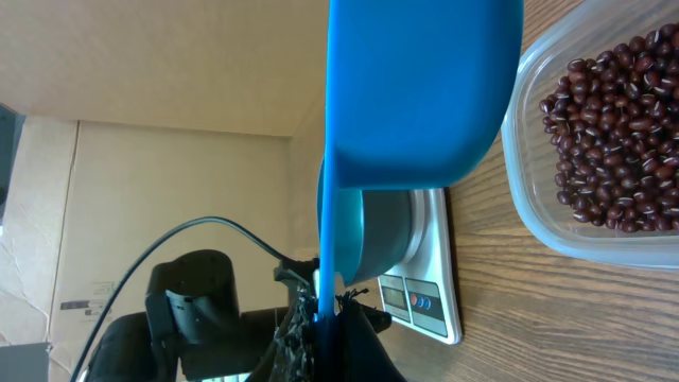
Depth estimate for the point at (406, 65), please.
About 77 millimetres
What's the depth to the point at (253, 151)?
About 1128 millimetres
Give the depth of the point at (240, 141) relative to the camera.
About 1114 millimetres
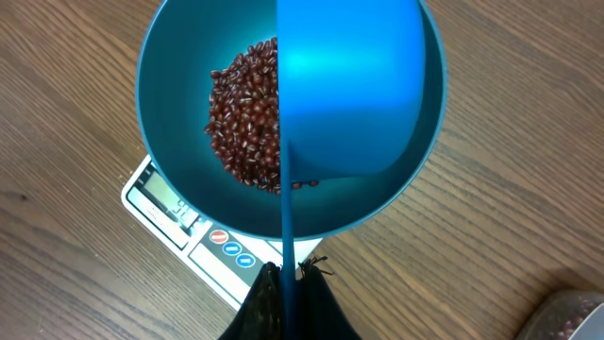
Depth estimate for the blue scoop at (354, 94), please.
About 91 millimetres
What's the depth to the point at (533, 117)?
About 251 millimetres
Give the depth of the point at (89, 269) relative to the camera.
About 271 millimetres
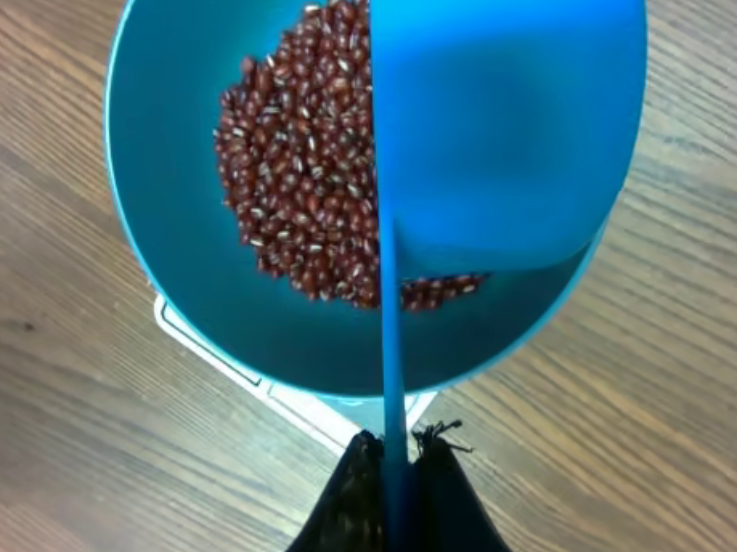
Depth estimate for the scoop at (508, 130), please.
About 84 millimetres
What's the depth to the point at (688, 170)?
About 222 millimetres
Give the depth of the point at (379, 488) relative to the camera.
About 71 millimetres
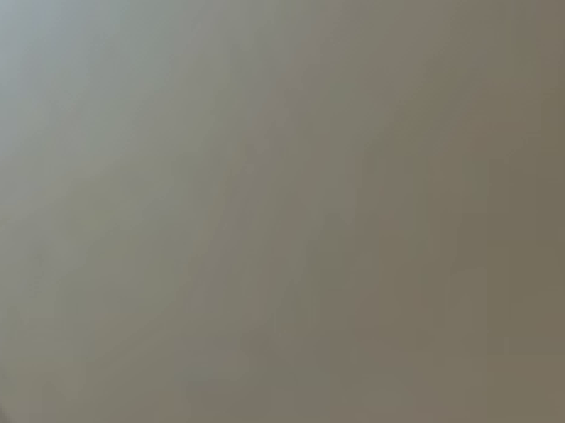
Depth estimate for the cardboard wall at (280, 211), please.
About 613 millimetres
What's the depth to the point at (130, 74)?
About 613 millimetres
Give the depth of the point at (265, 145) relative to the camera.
About 614 millimetres
